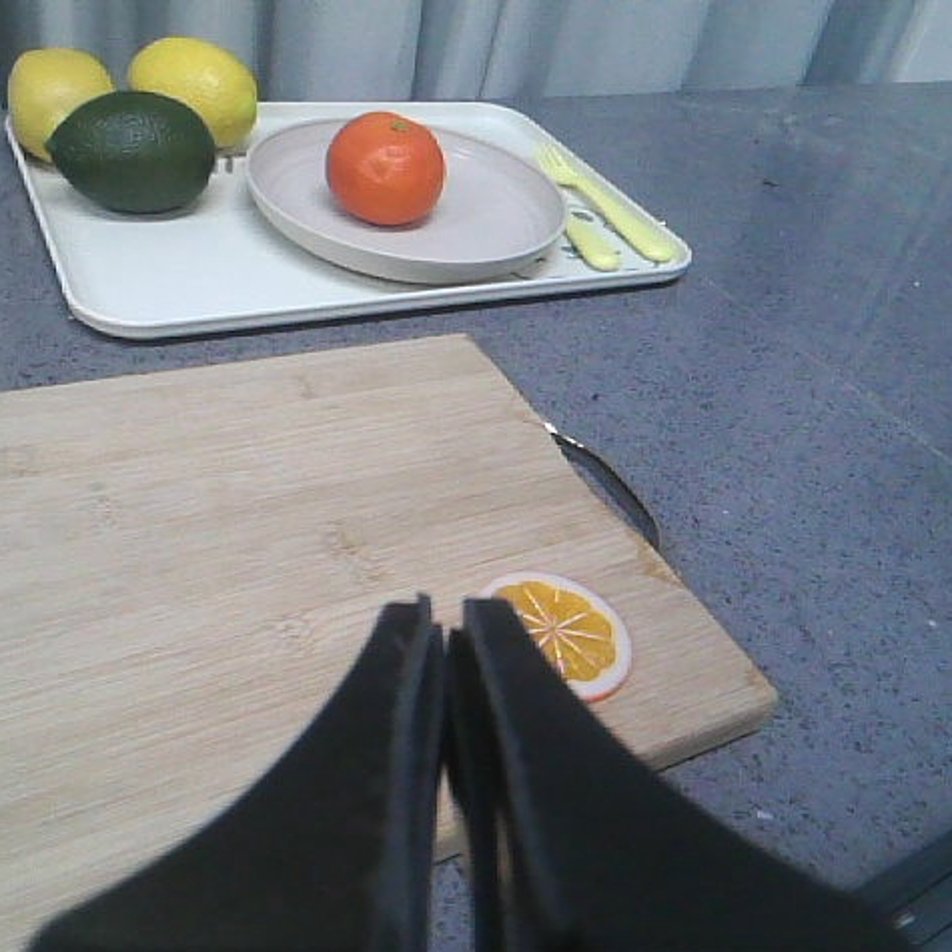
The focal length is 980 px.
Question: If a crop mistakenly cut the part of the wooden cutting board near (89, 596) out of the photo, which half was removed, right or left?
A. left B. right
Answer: A

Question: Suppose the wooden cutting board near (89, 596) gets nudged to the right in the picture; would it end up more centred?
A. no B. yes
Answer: B

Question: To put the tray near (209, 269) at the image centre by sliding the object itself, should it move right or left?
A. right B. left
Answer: A

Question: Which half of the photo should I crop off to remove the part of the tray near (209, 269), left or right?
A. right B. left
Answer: B

